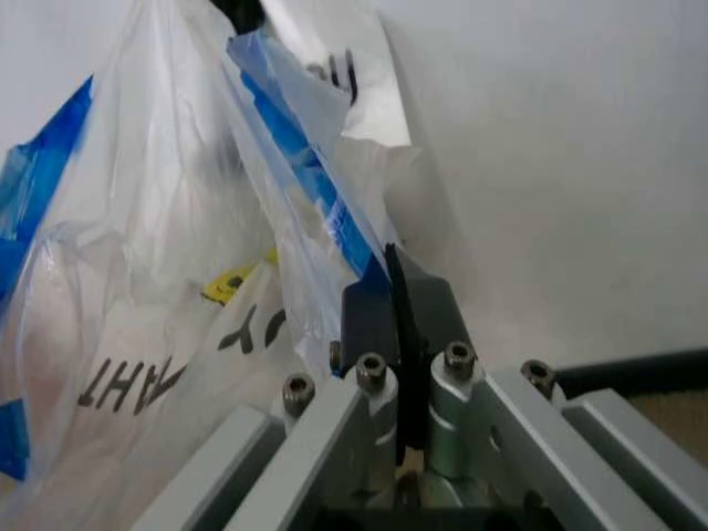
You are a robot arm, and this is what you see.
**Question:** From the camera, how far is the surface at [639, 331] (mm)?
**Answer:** 464 millimeters

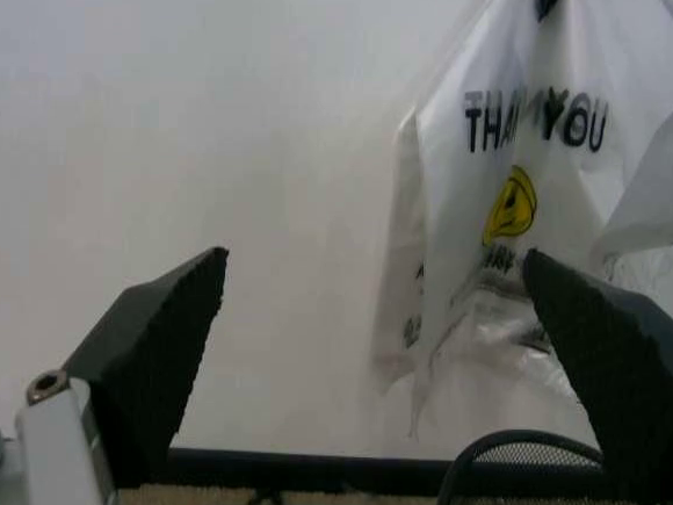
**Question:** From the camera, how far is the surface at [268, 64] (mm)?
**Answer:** 402 millimeters

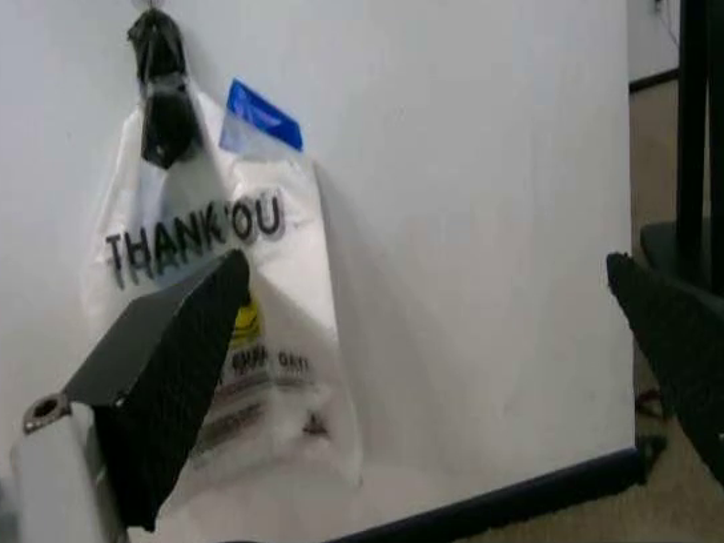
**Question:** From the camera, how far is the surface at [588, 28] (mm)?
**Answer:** 468 millimeters

